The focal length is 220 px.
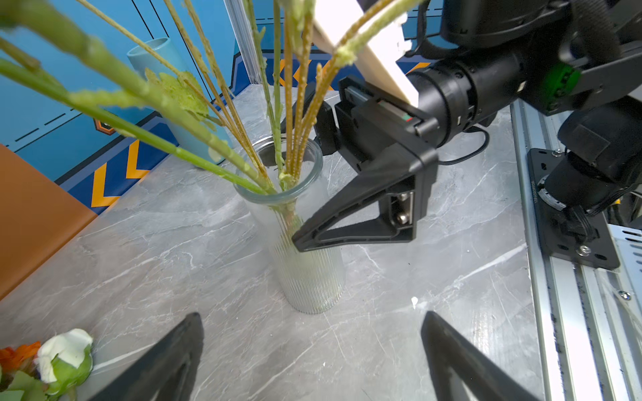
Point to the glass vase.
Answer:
(308, 267)

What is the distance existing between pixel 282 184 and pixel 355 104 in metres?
0.088

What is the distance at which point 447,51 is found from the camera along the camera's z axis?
167 millimetres

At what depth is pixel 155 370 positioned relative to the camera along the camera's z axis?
0.219ft

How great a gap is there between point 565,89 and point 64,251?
2.265 ft

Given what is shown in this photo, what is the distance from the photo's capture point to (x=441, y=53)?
0.167 meters

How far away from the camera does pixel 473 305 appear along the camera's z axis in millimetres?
266

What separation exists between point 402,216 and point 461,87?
0.096 meters

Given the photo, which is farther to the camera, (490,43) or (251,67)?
(251,67)

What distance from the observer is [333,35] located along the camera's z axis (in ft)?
0.362

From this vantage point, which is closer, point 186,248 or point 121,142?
point 186,248

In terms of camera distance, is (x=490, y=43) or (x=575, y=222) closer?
(x=490, y=43)

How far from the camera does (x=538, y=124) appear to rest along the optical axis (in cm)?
43.3

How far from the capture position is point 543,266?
282 mm

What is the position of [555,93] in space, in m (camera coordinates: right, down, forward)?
(0.168, -0.067, 0.155)

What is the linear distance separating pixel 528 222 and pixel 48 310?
0.717 metres

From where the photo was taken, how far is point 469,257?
300 mm

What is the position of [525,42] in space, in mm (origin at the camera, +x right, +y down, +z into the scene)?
(149, -100, 156)
